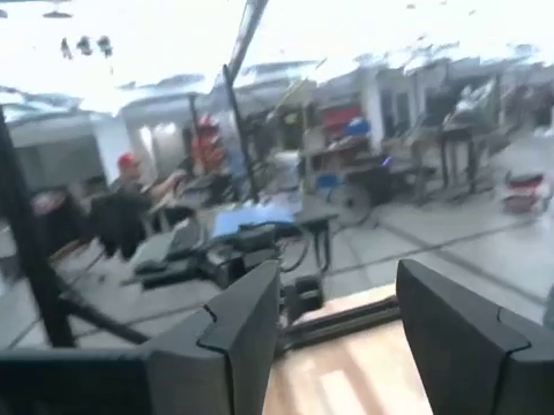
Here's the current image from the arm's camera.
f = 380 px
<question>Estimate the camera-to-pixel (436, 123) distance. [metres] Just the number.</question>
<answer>4.55</answer>
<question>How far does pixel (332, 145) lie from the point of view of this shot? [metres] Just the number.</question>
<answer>4.66</answer>
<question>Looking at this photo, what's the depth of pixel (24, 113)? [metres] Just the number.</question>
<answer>3.56</answer>
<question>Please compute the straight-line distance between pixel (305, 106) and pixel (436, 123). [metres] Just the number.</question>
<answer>1.67</answer>
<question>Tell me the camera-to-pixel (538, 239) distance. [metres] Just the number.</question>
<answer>3.43</answer>
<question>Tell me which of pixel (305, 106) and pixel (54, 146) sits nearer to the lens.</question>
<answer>pixel (54, 146)</answer>
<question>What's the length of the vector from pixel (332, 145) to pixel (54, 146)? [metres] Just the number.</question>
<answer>2.97</answer>
